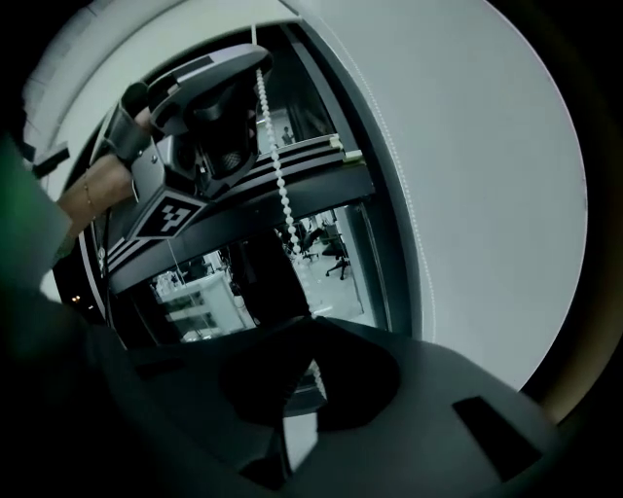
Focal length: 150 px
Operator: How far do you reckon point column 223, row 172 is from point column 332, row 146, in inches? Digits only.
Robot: 8.2
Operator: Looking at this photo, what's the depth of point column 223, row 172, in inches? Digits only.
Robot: 4.2
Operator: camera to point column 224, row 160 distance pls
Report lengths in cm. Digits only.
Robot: 10.1
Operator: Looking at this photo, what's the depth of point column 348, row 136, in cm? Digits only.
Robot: 22.7
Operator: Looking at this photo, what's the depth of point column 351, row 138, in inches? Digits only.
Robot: 9.0
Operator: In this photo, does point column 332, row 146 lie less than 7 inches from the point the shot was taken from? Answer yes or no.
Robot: No
